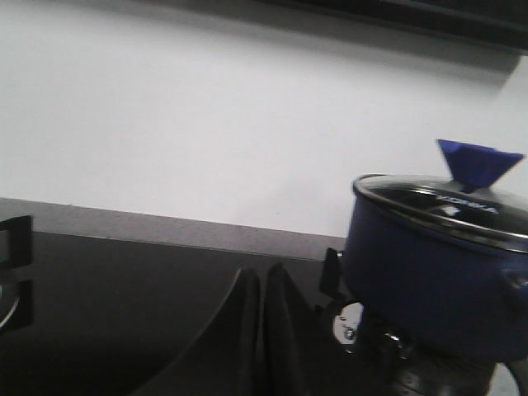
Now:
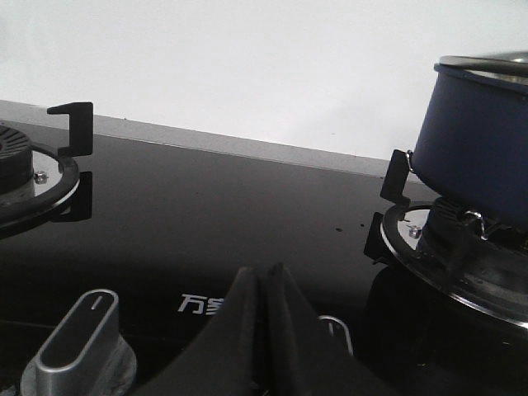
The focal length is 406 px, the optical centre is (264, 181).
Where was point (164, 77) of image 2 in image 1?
[111, 165]
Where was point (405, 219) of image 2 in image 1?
[342, 316]
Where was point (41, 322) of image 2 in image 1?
out of view
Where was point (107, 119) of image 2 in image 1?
[50, 206]
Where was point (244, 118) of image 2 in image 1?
[192, 201]
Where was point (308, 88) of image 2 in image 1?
[253, 172]
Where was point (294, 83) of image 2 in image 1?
[239, 168]
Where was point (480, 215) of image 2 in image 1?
[401, 334]
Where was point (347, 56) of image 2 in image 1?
[288, 143]
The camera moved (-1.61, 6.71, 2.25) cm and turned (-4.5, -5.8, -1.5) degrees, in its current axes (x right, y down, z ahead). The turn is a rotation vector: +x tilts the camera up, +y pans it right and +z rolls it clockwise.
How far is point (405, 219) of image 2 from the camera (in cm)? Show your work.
Same point in image 1: (342, 316)
Lens distortion: small
With the camera's turn undone = (342, 316) rotated by (4.5, 5.8, 1.5) degrees = (380, 287)
Disparity in y = 287 - 219 = 68 px
Pixels from centre = 287 - 181 = 106 px
Depth = (focal length · move down - pixels from centre · move ahead) / disparity = (406 · 6.71 - 106 · 2.25) / 68 = (2724.26 - 238.5) / 68 = 2485.76 / 68 = 36.6 cm
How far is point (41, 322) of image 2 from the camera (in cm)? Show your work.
Same point in image 1: out of view, so can't triangulate
Estimated depth ≈ 21.0 cm
